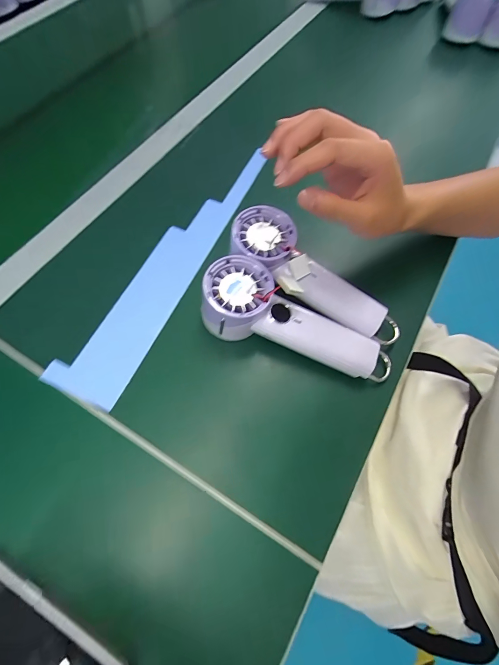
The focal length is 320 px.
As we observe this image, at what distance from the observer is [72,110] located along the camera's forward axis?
64.8 cm

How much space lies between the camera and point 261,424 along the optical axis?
32.5 cm

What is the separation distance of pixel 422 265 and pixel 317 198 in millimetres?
228

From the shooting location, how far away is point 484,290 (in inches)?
48.24

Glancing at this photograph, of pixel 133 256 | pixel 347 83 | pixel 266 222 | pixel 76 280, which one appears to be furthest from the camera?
pixel 347 83

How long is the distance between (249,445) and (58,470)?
19.6 cm

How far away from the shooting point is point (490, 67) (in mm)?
589

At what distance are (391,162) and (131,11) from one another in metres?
0.886

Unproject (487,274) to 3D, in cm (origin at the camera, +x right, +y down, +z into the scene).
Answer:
(91.2, -22.3, 121.4)

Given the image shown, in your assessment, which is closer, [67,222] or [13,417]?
[13,417]

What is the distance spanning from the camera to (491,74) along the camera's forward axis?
1.954ft

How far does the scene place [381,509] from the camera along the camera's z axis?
1.167 feet

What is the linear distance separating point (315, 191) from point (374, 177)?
1.74 inches

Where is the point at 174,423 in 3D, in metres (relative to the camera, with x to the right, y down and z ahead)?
(-0.075, 0.092, 0.319)

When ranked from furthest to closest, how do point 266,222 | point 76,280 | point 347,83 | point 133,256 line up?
point 347,83
point 133,256
point 76,280
point 266,222

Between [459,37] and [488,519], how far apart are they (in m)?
0.788

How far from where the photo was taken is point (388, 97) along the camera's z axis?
635 millimetres

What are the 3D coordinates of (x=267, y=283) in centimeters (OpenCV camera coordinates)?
(1.6, -4.5, 29.2)

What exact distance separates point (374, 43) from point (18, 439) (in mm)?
862

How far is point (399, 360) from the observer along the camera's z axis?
1.063ft

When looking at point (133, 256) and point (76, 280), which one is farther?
point (133, 256)

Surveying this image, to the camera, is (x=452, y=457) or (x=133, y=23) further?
(x=133, y=23)

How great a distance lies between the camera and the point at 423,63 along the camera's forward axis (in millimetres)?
634
